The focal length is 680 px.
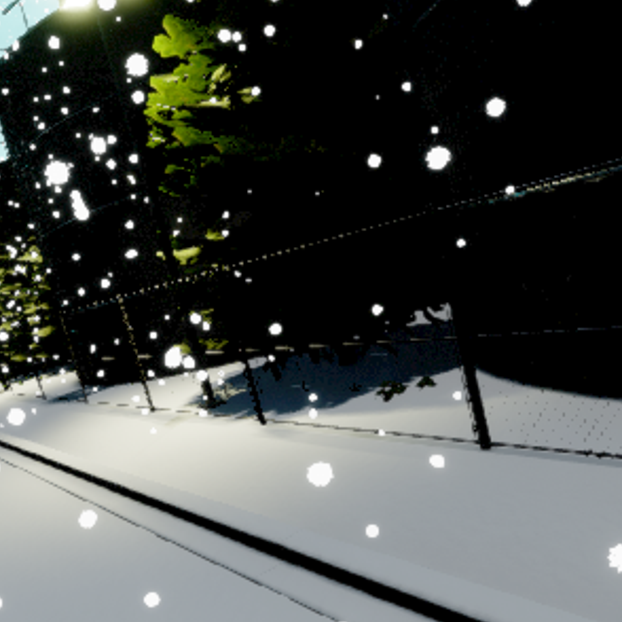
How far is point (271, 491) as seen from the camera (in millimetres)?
9638

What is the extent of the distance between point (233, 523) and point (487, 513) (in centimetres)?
279

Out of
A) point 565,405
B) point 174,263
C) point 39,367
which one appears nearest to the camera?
point 565,405

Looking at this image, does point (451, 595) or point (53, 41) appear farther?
point (53, 41)

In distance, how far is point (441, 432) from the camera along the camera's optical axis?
1002 cm

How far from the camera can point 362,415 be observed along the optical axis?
1189 centimetres

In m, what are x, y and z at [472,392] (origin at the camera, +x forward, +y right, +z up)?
(8.90, 1.97, -1.09)

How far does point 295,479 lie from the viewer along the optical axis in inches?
380

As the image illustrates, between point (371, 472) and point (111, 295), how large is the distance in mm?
16170

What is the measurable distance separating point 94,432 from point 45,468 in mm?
2871

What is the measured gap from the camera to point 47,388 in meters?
28.7

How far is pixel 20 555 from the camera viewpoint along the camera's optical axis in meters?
9.07

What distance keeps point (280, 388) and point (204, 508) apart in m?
7.59

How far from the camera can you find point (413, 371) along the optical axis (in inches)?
567

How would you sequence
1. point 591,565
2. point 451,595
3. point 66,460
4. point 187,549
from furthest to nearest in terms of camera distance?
point 66,460
point 187,549
point 591,565
point 451,595

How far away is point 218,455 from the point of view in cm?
1154

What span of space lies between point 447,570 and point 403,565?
3.12 feet

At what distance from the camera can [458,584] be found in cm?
545

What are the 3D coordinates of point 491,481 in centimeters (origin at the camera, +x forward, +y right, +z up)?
(790, 198, -197)

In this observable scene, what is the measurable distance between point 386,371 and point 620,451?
287 inches

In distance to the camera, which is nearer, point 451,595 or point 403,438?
point 451,595

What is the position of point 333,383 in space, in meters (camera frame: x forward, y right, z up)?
(15.06, 0.41, -1.69)

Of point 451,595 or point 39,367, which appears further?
point 39,367
